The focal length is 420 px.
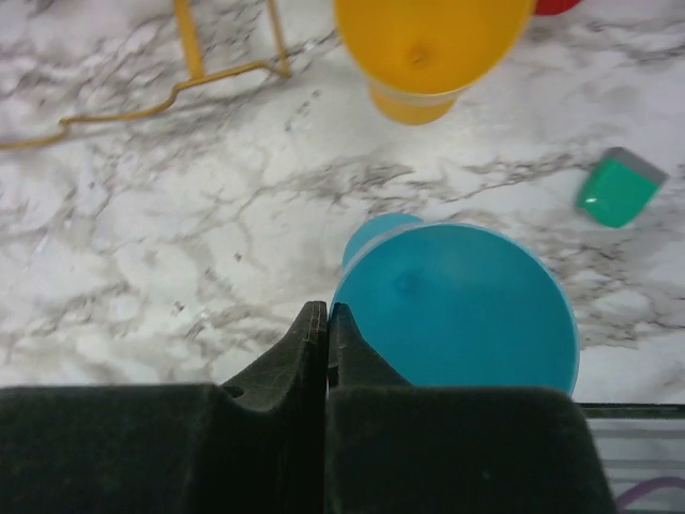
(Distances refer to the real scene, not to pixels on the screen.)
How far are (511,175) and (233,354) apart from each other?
296 millimetres

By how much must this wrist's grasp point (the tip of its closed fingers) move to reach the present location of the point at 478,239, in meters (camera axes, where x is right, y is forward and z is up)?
(0.058, 0.014, 0.028)

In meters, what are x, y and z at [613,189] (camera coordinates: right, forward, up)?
(0.202, 0.313, 0.053)

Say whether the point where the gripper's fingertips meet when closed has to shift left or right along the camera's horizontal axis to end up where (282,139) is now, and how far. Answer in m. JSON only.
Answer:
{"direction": "left", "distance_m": 0.048}

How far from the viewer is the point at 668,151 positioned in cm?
32.0

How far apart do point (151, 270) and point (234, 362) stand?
0.387 ft

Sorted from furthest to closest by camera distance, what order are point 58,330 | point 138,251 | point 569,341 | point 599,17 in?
point 58,330, point 138,251, point 599,17, point 569,341

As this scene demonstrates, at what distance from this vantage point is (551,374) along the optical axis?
144 millimetres

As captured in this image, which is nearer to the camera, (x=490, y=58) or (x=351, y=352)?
(x=351, y=352)

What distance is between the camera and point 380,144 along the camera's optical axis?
0.347m

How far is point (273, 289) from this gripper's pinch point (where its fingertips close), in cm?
24.2

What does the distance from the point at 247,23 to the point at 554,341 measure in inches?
13.13

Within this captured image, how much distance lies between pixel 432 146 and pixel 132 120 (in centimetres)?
26.4

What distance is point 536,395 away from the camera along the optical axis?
3.3 cm

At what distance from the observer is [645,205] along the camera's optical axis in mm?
311

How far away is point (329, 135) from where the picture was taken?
0.351 m

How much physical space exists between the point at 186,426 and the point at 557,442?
0.027 meters

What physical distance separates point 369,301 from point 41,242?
378 mm

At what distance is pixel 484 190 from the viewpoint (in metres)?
0.343

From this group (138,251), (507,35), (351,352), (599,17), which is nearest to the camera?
(351,352)

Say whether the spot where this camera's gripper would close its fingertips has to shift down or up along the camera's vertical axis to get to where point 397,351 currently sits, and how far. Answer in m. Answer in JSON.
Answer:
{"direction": "down", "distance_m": 0.021}

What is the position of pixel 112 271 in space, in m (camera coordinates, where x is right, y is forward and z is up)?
(-0.224, 0.401, -0.011)

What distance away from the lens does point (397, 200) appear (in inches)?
13.92

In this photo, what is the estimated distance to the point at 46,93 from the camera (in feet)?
1.229

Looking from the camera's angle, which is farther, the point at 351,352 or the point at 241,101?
the point at 241,101

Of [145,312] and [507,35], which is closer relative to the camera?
[507,35]

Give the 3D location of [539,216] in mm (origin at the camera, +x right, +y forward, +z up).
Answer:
(159, 342, 35)
